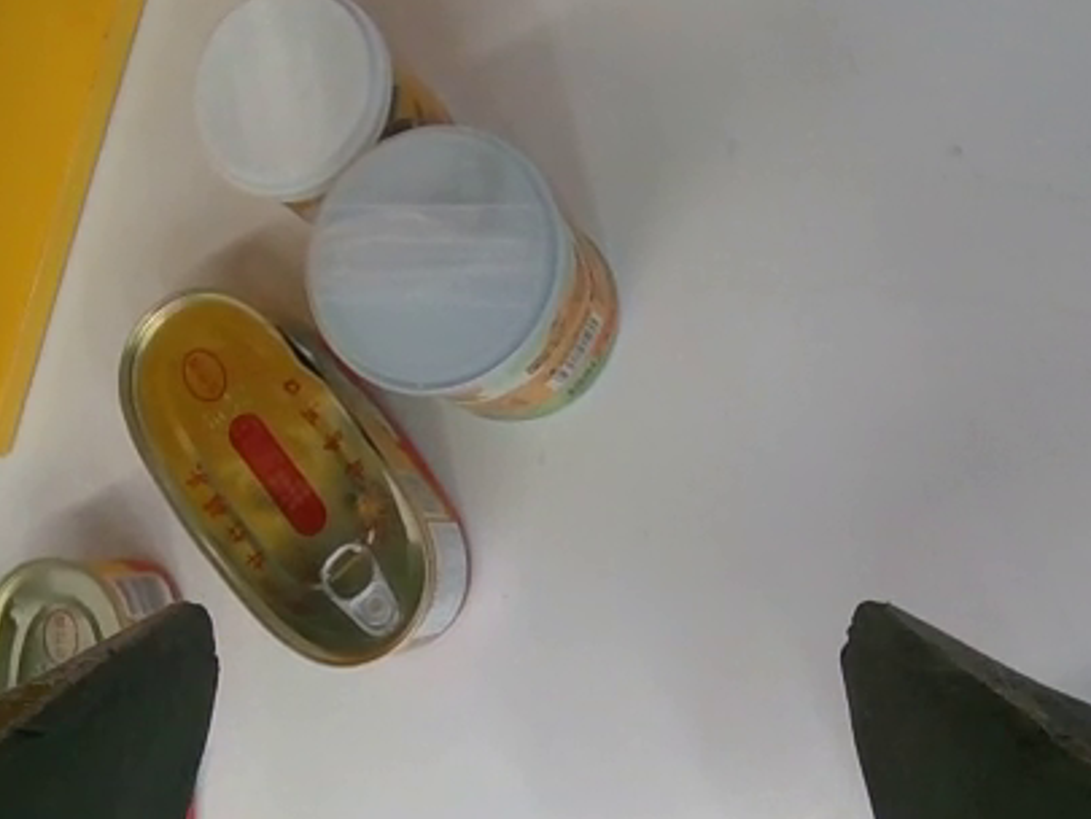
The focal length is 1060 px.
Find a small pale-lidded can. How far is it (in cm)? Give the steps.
Location: (300, 82)
Endpoints: (210, 154), (381, 37)
Span in the image = sqrt((381 - 210)^2 + (154 - 37)^2) = 207 px
Actual span ≈ 6.3 cm
Distance = focal length * actual span / span in the image = 1060 * 6.3 / 207 = 32.3 cm
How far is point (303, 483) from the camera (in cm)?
34.8
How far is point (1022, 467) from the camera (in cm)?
32.4
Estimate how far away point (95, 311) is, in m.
0.420
